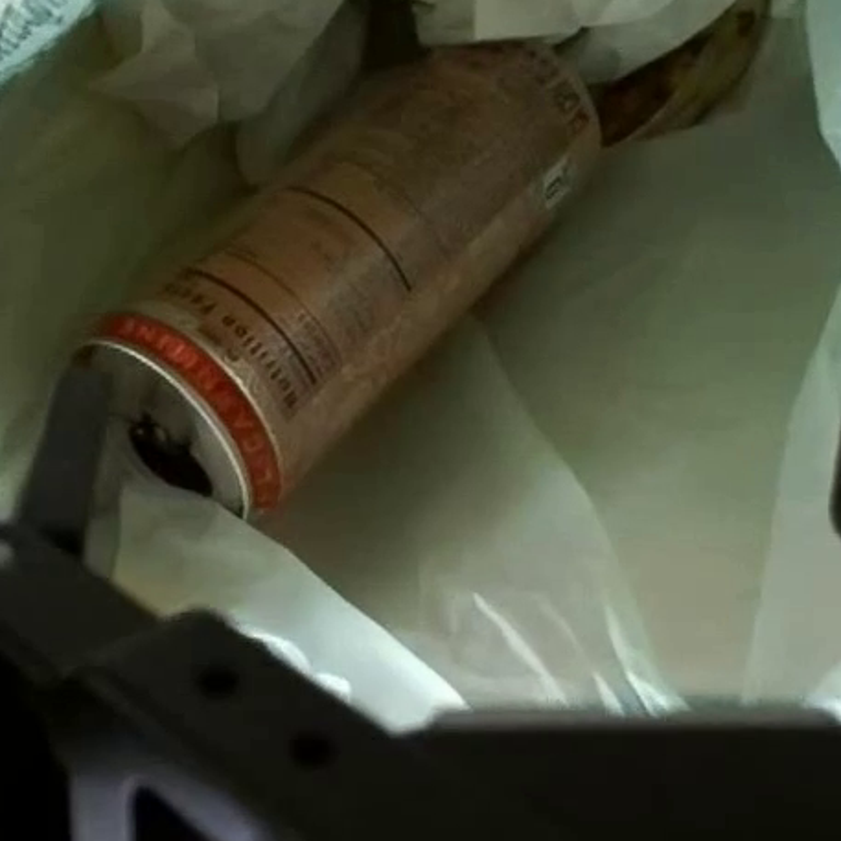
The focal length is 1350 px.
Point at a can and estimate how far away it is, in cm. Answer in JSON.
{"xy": [253, 356], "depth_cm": 27.8}
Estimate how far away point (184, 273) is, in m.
0.294
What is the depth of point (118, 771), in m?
0.091
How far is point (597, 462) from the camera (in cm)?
29.5
